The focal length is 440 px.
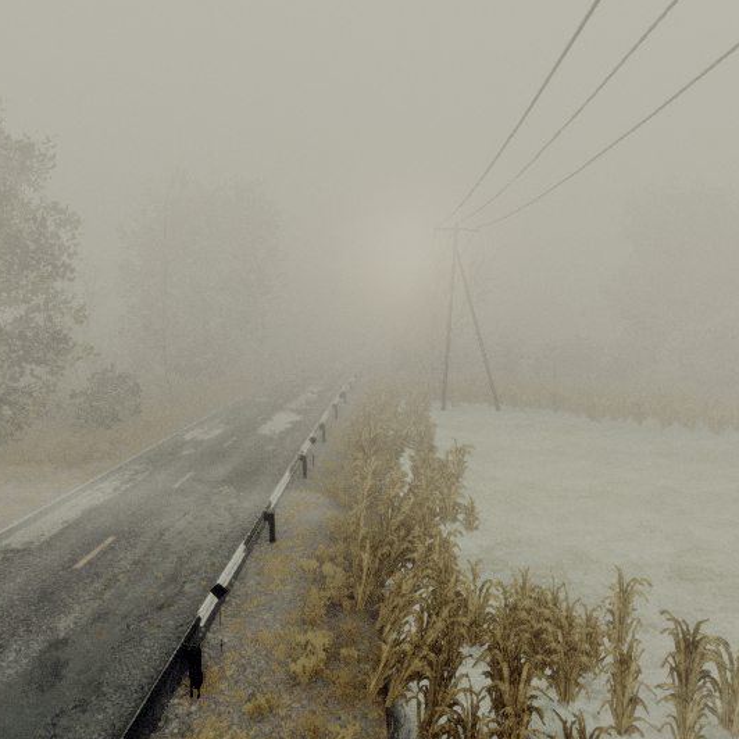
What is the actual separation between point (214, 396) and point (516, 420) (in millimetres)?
22724

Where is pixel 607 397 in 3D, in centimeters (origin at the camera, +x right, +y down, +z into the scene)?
(1424, 175, 2685)

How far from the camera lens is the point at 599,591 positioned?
11084 mm

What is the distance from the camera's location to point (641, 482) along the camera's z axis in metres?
18.2

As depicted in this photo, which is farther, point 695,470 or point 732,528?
point 695,470

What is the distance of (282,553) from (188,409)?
20.0m

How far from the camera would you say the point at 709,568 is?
12080 mm

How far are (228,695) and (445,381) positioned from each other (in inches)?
977

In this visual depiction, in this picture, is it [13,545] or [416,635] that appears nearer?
[416,635]

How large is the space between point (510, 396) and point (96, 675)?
27.8m

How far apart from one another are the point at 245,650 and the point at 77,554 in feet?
19.2

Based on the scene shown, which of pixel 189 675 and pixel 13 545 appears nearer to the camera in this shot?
pixel 189 675

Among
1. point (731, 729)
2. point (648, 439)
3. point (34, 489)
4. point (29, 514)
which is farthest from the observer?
point (648, 439)

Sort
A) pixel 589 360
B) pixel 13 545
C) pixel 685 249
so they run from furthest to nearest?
pixel 589 360 → pixel 685 249 → pixel 13 545

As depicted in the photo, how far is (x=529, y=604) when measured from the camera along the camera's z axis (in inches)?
322

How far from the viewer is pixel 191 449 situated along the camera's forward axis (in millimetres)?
20182

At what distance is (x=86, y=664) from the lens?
25.0 ft

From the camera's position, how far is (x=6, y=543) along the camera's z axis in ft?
38.8

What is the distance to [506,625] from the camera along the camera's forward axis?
7.57m
